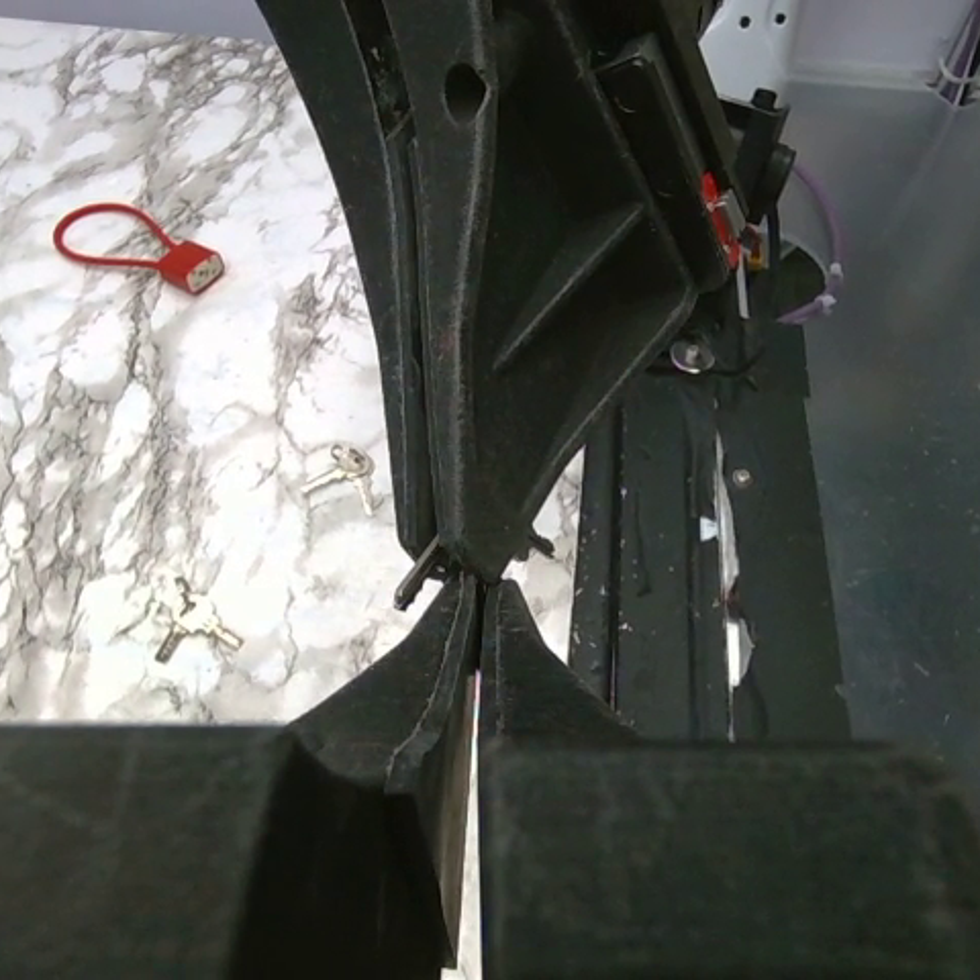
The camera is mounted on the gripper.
Check the distance from my fingertips to the tiny silvery metal key @ (352, 468). Tell me briefly.
Close to 14.2 in.

